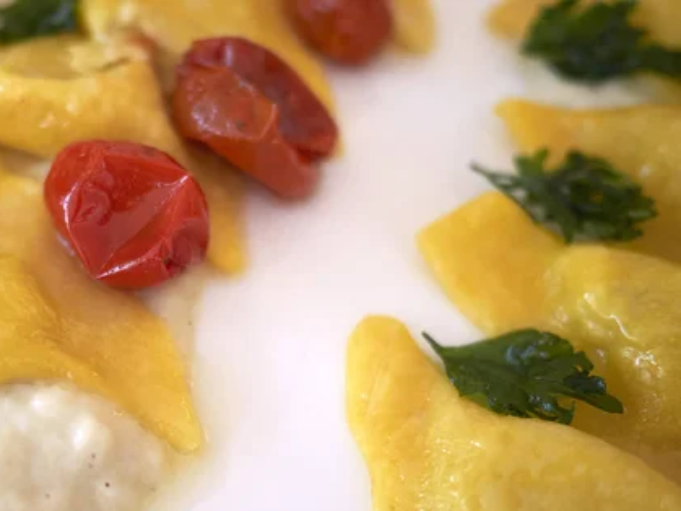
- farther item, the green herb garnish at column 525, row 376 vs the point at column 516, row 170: the point at column 516, row 170
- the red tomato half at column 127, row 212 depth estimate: 7.5 inches
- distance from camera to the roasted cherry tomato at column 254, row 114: 8.0 inches
